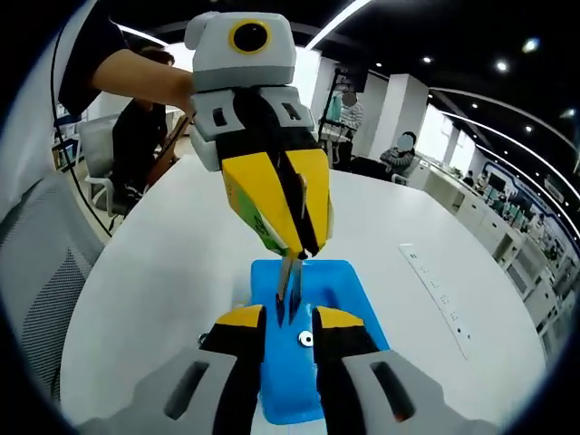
Say the depth of the container floor near (349, 294).
a) 0.210m b) 0.413m c) 0.107m
a)
Say the depth of the surface at (423, 318).
a) 0.101m b) 0.219m
b)
Say the depth of the surface at (342, 209).
a) 0.458m b) 0.102m c) 0.168m d) 0.278m
a)
Say the depth of the surface at (305, 62).
a) 5.132m b) 1.849m c) 3.081m d) 1.110m
c)
Say the depth of the surface at (328, 66).
a) 4.458m b) 3.159m
b)
Say the depth of the surface at (363, 66).
a) 1.996m b) 0.424m c) 0.711m d) 1.191m
d)
